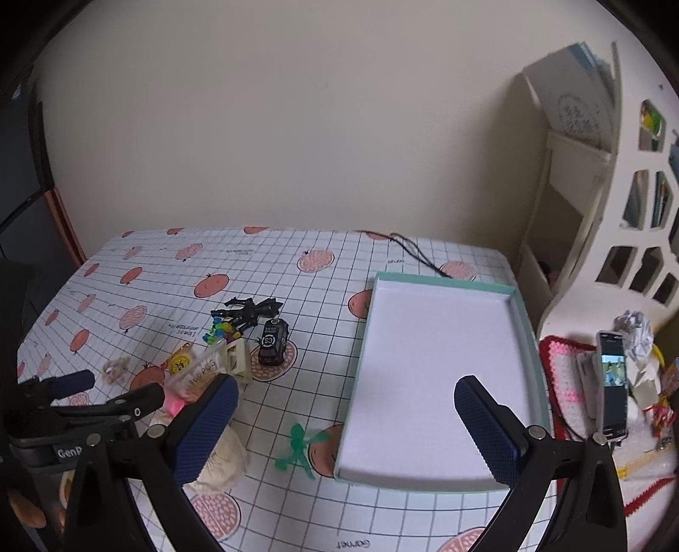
* **grip width for the black toy car:** 3.3 cm
* **the black toy car camera range:** 31.5 cm
